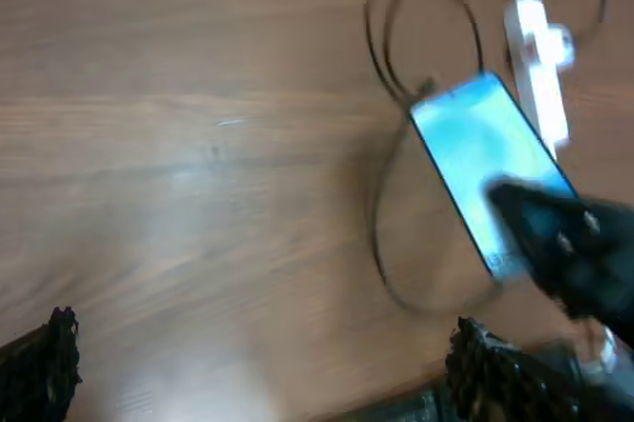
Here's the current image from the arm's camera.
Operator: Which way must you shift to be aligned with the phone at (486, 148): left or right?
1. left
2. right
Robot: 2
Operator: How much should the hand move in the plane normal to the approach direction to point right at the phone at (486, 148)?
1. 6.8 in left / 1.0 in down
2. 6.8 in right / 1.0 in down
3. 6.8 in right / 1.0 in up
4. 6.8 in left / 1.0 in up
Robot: 2
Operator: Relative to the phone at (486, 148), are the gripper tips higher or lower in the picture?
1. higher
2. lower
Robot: 2
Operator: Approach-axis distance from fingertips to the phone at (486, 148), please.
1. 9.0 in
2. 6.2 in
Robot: 1
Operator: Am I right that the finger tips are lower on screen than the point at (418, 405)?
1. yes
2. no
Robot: 2
